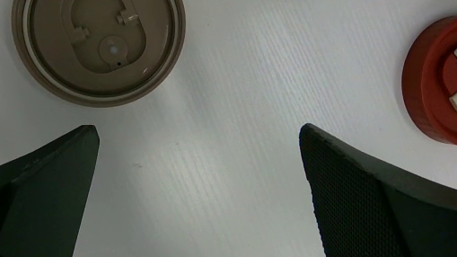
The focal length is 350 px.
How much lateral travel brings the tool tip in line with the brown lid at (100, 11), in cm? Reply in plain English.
For the fingers to line up with the brown lid at (100, 11), the hand should shift 6.9 cm to the left.

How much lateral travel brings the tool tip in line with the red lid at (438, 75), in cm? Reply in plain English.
For the fingers to line up with the red lid at (438, 75), the hand should shift 20.4 cm to the right.

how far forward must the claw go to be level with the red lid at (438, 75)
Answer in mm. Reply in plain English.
Ignoring sideways offset, the red lid at (438, 75) is ahead of the fingertips along the gripper's pointing direction by 117 mm.

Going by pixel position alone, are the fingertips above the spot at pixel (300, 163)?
Yes.

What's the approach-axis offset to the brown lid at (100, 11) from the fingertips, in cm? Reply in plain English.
The approach depth from the fingertips to the brown lid at (100, 11) is about 12.2 cm.

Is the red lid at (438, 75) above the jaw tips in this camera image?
Yes.

